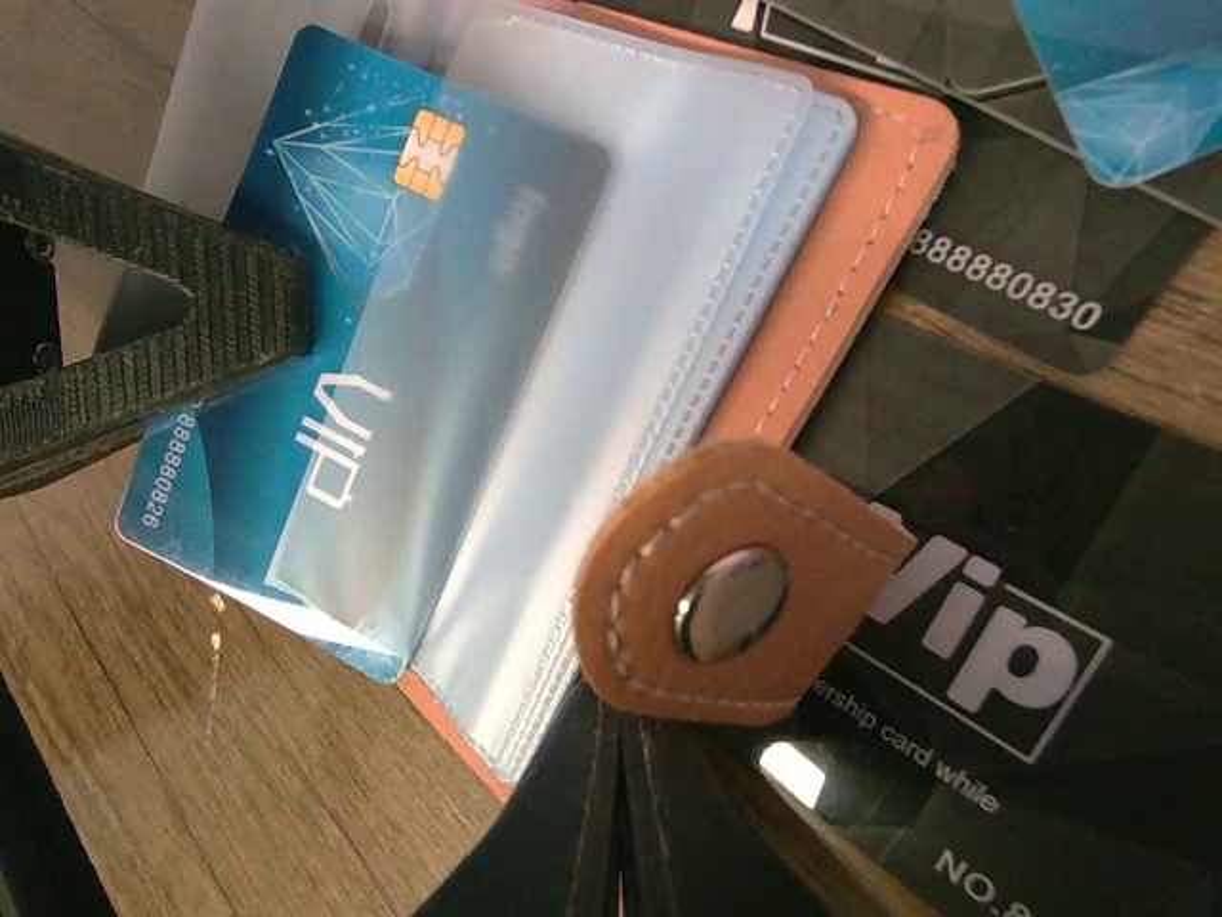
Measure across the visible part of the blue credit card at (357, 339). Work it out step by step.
Physical span ≈ 8.0 cm
Endpoints: (249, 602), (461, 88)
Span in the image = √((461 − 249)² + (602 − 88)²) = 556 px
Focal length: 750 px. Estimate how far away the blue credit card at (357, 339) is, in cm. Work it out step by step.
Distance = focal length × physical span ÷ span in the image = 750 × 8.0 ÷ 556 = 10.8 cm
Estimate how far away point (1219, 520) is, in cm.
6.5
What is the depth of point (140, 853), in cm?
17.3
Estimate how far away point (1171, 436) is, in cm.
6.7
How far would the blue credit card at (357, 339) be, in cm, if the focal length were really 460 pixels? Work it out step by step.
Distance = focal length × physical span ÷ span in the image = 460 × 8.0 ÷ 556 = 6.6 cm
